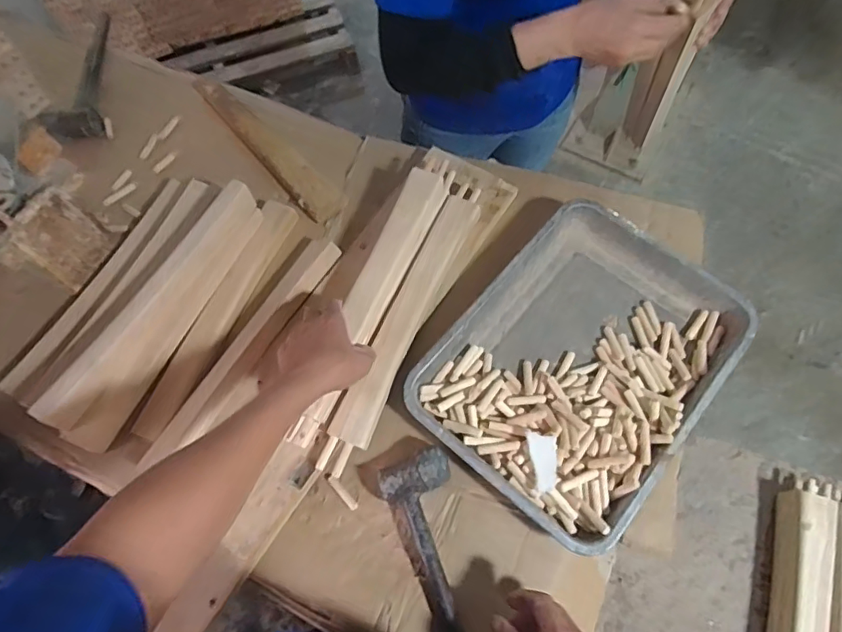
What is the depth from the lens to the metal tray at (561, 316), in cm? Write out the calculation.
Opposite edges: (662, 246), (498, 493)
Real size across the view ≈ 37.8 cm
Size in the image = √((662 − 498)² + (493 − 246)²) = 296 px
Focal length ≈ 530 px
Distance from the camera = focal length × real size ÷ size in the image = 530 × 37.8 ÷ 296 = 67.7 cm
